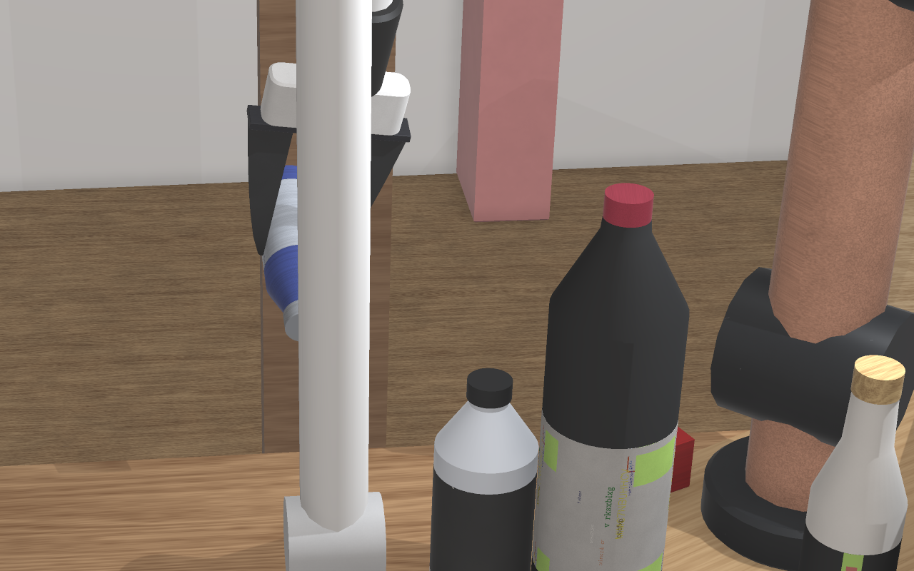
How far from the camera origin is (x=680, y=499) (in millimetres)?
1426

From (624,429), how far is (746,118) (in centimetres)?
302.1

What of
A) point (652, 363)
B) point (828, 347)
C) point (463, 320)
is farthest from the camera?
point (463, 320)

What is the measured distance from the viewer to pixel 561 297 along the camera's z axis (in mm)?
1185

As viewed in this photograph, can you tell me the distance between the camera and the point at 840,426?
1.295 meters

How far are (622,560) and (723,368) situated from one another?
0.554 ft

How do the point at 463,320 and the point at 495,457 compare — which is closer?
the point at 495,457

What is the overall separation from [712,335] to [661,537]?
88.78 inches

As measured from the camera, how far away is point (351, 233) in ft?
3.393

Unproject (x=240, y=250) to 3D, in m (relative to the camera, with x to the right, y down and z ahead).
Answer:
(-0.421, -0.069, 3.715)

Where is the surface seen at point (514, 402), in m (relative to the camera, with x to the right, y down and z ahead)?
(0.098, 0.198, 3.251)

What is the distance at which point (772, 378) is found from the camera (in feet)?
4.293

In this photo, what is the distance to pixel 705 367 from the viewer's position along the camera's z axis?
3378 mm

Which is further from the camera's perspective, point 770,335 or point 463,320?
point 463,320

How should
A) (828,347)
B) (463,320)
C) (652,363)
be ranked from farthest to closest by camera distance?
1. (463,320)
2. (828,347)
3. (652,363)

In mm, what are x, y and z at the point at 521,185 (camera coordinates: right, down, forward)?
(130, -201, 3835)

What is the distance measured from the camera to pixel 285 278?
1.338 m

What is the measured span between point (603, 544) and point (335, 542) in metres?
0.209

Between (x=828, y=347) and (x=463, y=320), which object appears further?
(x=463, y=320)

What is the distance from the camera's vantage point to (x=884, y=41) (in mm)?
1199

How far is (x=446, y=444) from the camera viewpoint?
4.116ft

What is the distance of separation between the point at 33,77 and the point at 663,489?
2804 mm

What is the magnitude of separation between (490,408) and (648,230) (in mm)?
166
